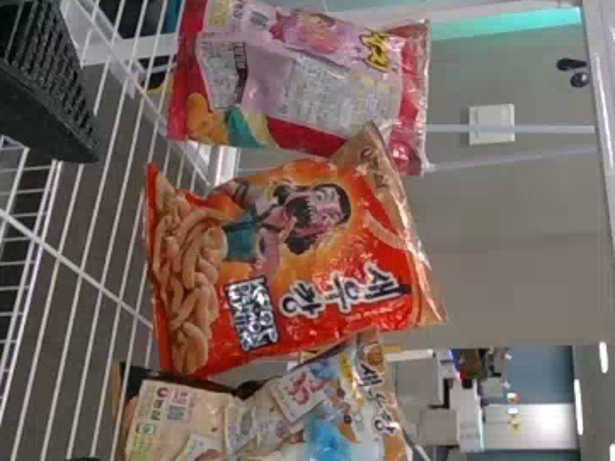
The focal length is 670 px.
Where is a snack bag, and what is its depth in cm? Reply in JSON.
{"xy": [266, 77], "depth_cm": 54.9}
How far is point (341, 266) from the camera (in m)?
0.499
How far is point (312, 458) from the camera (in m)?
0.426
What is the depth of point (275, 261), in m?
0.493
